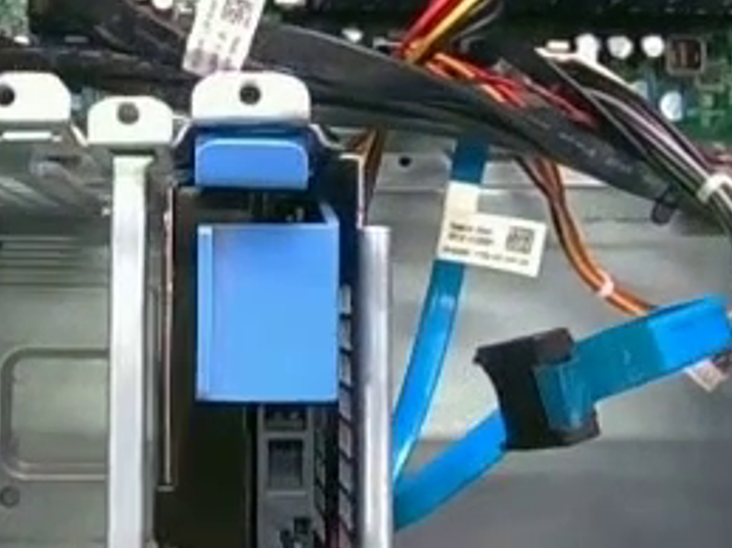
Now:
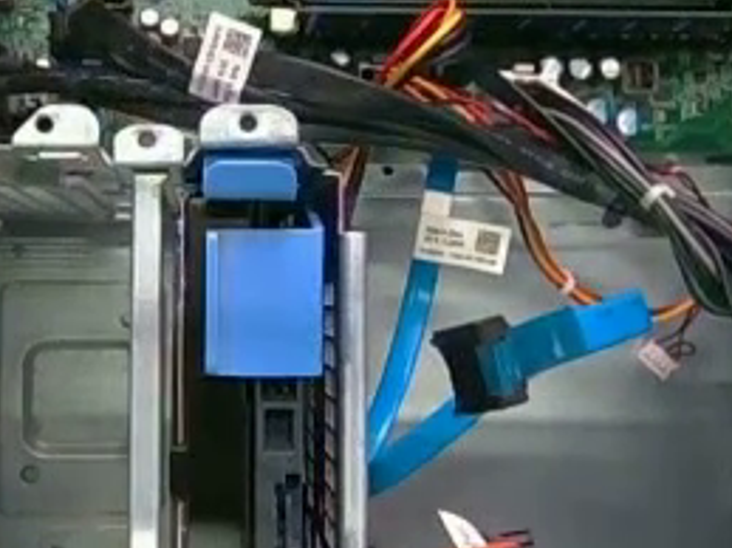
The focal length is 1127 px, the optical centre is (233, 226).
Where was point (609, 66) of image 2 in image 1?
[651, 44]
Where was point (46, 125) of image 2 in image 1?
[6, 97]
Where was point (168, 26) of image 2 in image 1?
[161, 0]
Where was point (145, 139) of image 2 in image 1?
[126, 114]
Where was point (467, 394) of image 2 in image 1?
[522, 424]
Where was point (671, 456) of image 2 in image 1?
[717, 476]
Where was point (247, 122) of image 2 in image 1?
[249, 94]
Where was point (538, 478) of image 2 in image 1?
[570, 501]
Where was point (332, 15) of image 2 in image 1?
out of view
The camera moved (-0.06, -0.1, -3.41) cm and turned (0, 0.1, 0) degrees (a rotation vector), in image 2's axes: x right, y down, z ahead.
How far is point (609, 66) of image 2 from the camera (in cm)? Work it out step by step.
Same point in image 1: (651, 44)
Lens distortion: small
Corrected for the turn = (651, 44) rotated by (0, -0.1, 0) degrees = (649, 44)
Shift in x = 649 - 609 = 40 px
Pixels from centre = 649 - 233 = 416 px
Depth = (focal length * move right - pixels from centre * move ahead) / shift = (1127 * (-0.06) - 416 * (-3.41)) / 40 = (-67.62 - (-1418.56)) / 40 = 1350.94 / 40 = 33.8 cm
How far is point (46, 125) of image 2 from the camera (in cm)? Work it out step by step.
Same point in image 1: (6, 97)
Lens distortion: small
Corrected for the turn = (6, 97) rotated by (0, -0.1, 0) degrees = (4, 97)
Shift in x = 4 - 46 = -42 px
Pixels from centre = 4 - 233 = -229 px
Depth = (focal length * move right - pixels from centre * move ahead) / shift = (1127 * (-0.06) - (-229) * (-3.41)) / (-42) = (-67.62 - 780.89) / (-42) = -848.51 / (-42) = 20.2 cm
